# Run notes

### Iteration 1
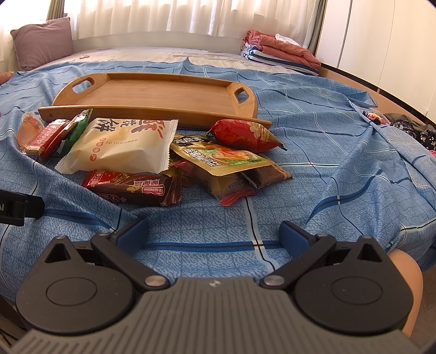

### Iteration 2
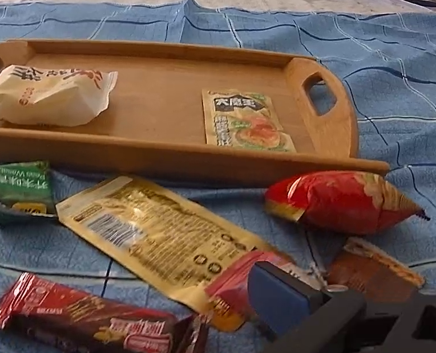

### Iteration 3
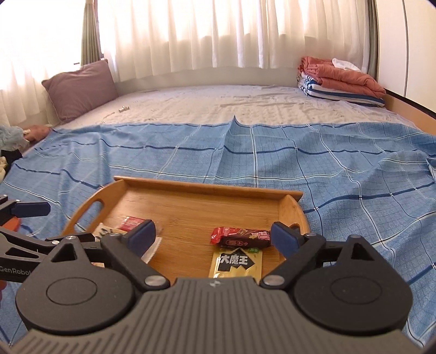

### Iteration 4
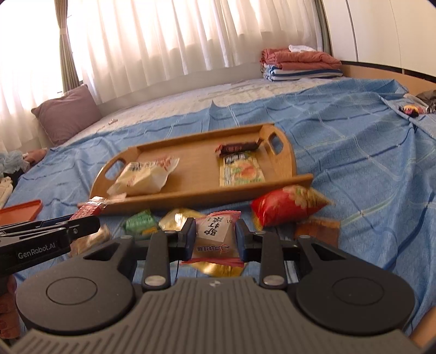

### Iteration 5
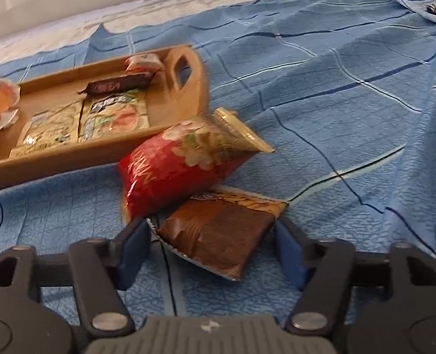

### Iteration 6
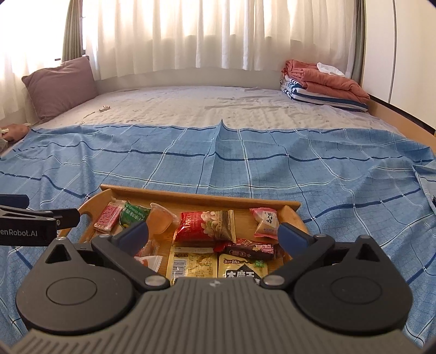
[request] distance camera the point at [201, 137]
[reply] ~599 millimetres
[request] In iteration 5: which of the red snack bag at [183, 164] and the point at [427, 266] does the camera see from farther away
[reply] The red snack bag at [183, 164]
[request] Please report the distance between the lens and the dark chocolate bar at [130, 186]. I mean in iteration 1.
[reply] ~152 millimetres
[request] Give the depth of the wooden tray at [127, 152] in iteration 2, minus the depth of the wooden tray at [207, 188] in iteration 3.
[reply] -95 millimetres
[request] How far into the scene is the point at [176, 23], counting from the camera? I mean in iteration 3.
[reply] ~1219 millimetres
